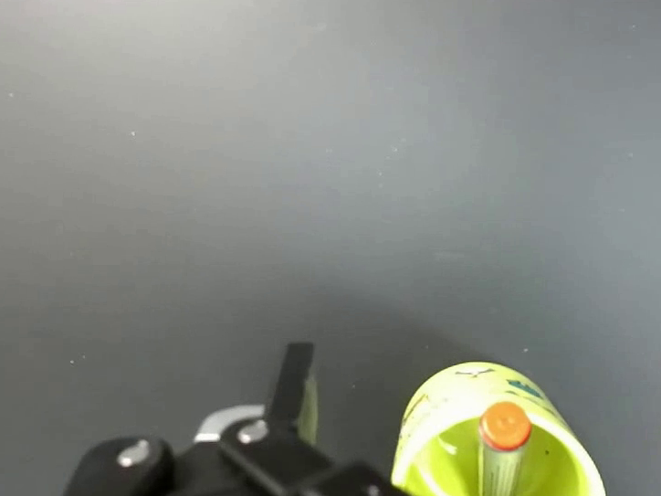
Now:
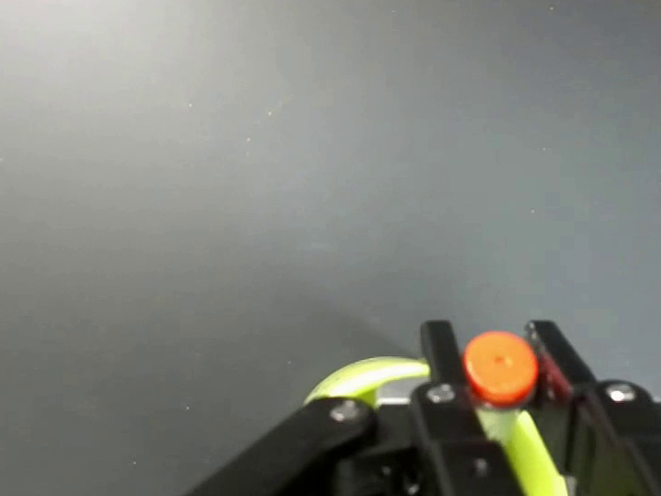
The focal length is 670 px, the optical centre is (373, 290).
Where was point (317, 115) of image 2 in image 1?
[434, 146]
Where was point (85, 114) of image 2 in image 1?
[252, 165]
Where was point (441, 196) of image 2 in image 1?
[543, 204]
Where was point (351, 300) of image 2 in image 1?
[473, 295]
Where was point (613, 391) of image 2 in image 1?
on the gripper
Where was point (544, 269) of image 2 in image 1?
[634, 257]
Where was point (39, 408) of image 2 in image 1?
[247, 391]
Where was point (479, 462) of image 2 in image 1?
on the gripper
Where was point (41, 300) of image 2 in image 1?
[238, 312]
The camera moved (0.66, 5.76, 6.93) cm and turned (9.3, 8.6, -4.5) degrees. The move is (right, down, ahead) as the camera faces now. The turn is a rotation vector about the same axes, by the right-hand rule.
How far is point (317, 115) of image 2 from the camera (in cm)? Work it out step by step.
Match in image 1: (434, 146)
Lens distortion: small
Corrected for the turn = (434, 146) rotated by (-9.3, -8.6, 4.5) degrees = (340, 258)
Disparity in y = 258 - 115 = 143 px
Pixels from centre = 258 - 290 = -32 px
Depth = (focal length * move down - pixels from centre * move ahead) / disparity = (670 * 5.76 - (-32) * 6.93) / 143 = (3859.2 - (-221.76)) / 143 = 4080.96 / 143 = 28.5 cm
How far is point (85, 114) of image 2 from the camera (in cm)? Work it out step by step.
Match in image 1: (252, 165)
Lens distortion: small
Corrected for the turn = (252, 165) rotated by (-9.3, -8.6, 4.5) degrees = (154, 259)
Disparity in y = 259 - 114 = 145 px
Pixels from centre = 259 - 290 = -31 px
Depth = (focal length * move down - pixels from centre * move ahead) / disparity = (670 * 5.76 - (-31) * 6.93) / 145 = (3859.2 - (-214.83)) / 145 = 4074.03 / 145 = 28.1 cm
